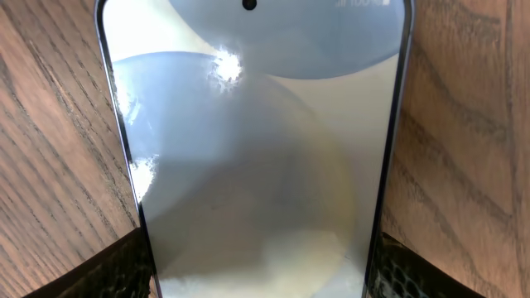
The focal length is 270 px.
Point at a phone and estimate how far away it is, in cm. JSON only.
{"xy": [257, 149], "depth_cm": 7.1}
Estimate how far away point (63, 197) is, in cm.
9.4
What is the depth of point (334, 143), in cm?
7.0
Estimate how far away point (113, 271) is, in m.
0.068
